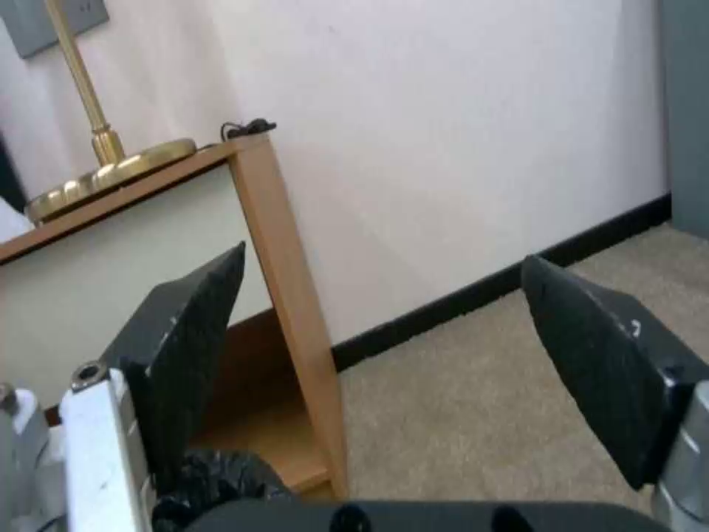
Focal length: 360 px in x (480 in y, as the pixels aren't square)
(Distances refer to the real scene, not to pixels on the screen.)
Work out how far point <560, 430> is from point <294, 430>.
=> 421 mm
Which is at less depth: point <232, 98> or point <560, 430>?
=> Point <560, 430>
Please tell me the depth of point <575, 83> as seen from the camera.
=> 757 mm
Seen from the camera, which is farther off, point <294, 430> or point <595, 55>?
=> Point <595, 55>
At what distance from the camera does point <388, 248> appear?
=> 808 mm
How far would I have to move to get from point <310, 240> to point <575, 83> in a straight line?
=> 619 mm
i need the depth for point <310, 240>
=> 783 mm
